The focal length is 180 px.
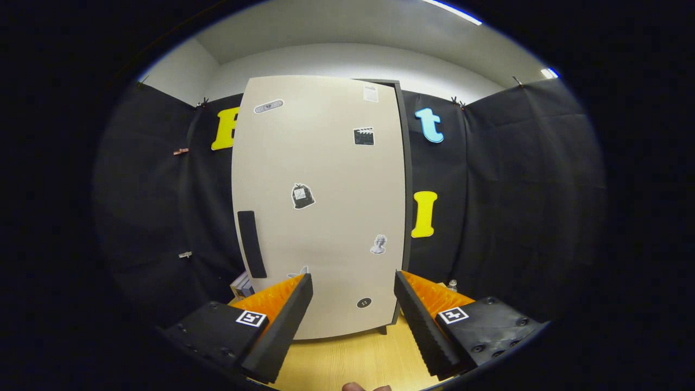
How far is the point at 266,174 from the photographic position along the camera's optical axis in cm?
26.5

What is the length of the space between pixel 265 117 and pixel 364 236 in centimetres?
31.4

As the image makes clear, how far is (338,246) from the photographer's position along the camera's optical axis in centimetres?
32.1

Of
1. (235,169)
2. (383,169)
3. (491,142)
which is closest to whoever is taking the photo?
(235,169)

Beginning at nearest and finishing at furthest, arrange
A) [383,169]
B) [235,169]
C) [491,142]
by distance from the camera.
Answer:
[235,169], [383,169], [491,142]

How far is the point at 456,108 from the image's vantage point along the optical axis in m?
0.899

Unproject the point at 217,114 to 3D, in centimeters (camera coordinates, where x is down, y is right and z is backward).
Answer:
(-66.5, -88.6, -77.8)

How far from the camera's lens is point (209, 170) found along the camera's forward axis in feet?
2.597

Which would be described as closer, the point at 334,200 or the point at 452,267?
the point at 334,200

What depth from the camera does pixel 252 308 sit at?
7.8 centimetres

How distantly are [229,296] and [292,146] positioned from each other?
1.150 m

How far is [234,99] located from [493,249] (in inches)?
76.83

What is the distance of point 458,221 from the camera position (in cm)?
97.3

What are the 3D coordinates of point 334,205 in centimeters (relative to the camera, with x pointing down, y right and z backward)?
(0.6, -3.0, -31.4)

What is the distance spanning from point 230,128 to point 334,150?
950 mm

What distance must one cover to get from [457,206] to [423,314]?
108.1cm

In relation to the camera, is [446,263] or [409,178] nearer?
[409,178]

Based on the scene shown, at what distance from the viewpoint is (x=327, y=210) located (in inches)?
12.19

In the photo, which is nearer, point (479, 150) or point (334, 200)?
point (334, 200)

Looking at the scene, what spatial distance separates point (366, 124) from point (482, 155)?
0.949 metres

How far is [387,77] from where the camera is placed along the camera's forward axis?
34.62 inches

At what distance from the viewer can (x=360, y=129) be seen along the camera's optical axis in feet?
1.052

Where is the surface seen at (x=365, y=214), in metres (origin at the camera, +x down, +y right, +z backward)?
(0.025, 0.025, -0.336)
